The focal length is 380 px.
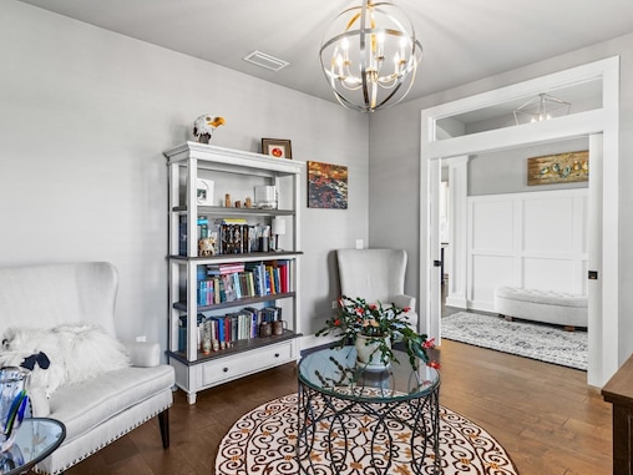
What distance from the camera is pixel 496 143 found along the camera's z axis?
12.1 ft

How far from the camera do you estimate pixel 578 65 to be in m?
3.21

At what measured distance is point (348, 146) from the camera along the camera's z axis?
4652 millimetres

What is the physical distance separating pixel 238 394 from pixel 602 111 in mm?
3719

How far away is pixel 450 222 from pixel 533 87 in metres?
3.31

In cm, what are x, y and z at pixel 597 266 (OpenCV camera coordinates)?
(233, 24, 315)

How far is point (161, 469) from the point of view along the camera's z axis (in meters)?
2.06

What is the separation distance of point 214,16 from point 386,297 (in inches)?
125

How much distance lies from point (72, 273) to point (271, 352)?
1.67 meters

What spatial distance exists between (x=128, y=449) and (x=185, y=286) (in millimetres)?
1300

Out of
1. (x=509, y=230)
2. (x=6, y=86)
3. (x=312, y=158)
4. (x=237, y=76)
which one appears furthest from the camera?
(x=509, y=230)

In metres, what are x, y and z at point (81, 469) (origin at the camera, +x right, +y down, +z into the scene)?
(-1.28, 1.26, 2.06)

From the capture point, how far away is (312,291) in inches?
168

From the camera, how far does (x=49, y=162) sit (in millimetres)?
2614

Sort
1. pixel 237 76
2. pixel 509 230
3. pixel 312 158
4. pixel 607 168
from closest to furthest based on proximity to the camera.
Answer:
pixel 607 168
pixel 237 76
pixel 312 158
pixel 509 230

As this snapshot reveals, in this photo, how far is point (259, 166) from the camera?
10.9ft

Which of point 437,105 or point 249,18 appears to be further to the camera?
point 437,105

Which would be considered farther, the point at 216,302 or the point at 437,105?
the point at 437,105

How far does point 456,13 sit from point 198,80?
85.0 inches

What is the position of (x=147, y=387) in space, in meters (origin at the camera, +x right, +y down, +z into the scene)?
(-0.94, 0.83, 2.10)

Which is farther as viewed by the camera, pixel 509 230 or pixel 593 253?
pixel 509 230

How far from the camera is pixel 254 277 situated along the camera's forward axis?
341cm

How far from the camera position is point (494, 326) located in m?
5.03
